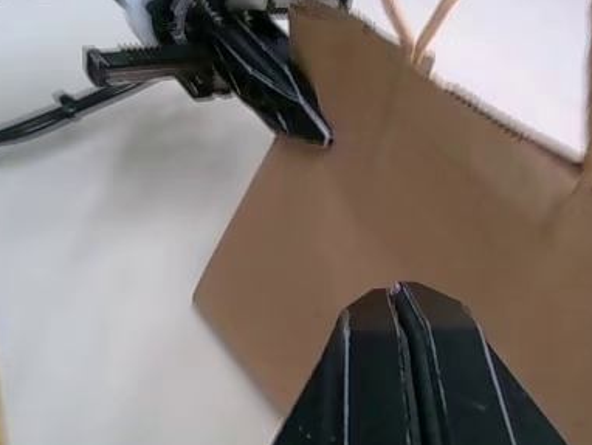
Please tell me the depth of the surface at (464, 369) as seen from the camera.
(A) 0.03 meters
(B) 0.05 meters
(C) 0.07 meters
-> (C)
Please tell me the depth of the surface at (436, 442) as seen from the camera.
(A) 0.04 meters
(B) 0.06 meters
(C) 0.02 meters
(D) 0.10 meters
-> (B)
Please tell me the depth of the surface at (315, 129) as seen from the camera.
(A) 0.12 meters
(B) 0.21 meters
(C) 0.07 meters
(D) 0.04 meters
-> (B)
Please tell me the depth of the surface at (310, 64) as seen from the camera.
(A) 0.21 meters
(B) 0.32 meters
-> (A)
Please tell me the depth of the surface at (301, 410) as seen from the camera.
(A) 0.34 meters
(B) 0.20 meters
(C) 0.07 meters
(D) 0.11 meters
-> (C)
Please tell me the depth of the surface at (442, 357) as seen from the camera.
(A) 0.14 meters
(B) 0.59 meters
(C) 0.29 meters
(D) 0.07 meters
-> (D)
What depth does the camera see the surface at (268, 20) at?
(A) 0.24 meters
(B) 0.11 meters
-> (A)
